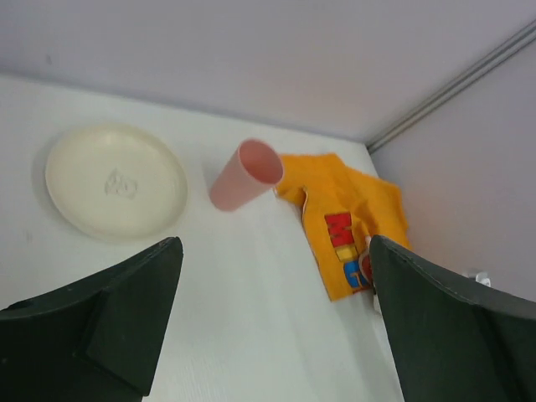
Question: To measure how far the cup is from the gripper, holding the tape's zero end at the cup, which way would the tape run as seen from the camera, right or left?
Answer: Right

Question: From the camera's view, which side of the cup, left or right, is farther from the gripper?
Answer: Left

